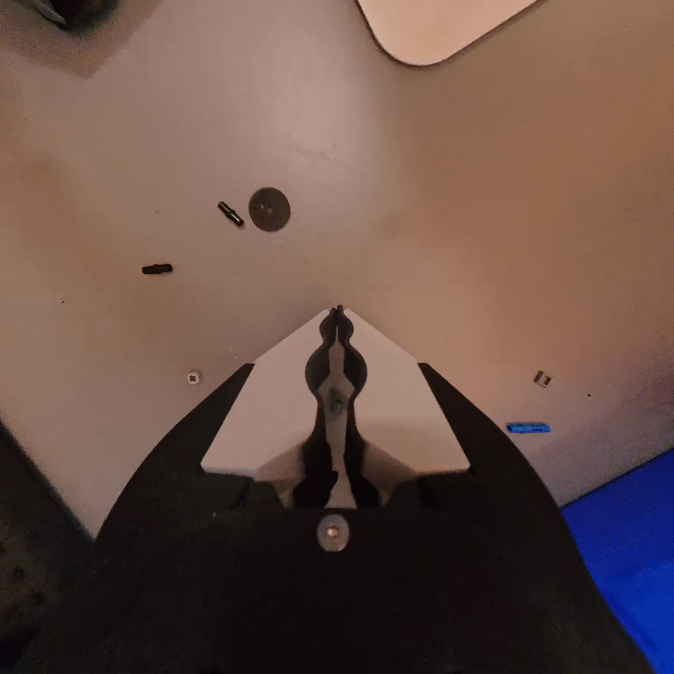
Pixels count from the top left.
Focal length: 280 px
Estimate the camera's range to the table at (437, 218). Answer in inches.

6.6

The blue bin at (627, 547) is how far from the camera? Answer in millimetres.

149

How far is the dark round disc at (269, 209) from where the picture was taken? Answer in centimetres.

16.8

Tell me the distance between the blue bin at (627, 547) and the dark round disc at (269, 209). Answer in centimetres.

26.9

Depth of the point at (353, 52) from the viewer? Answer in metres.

0.155

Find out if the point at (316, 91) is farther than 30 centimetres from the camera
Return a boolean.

False

